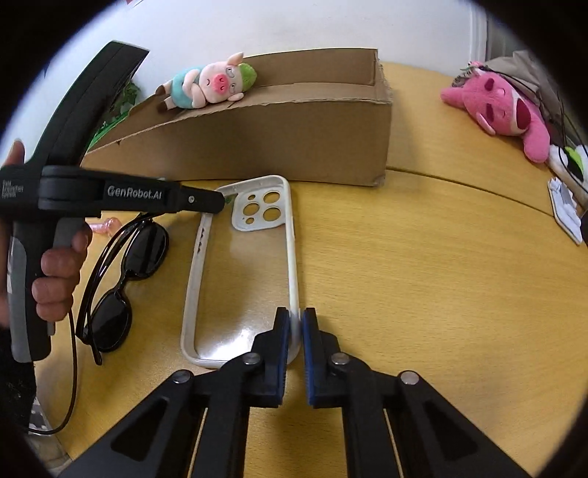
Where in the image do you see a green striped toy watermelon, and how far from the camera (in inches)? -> The camera can't see the green striped toy watermelon from here.
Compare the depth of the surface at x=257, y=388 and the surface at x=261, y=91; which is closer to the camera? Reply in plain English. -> Between the surface at x=257, y=388 and the surface at x=261, y=91, the lens is nearest to the surface at x=257, y=388.
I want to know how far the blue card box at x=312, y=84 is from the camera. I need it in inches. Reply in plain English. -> I can't see the blue card box here.
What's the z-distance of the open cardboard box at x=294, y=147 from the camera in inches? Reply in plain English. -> The estimated depth of the open cardboard box at x=294, y=147 from the camera is 6 inches.
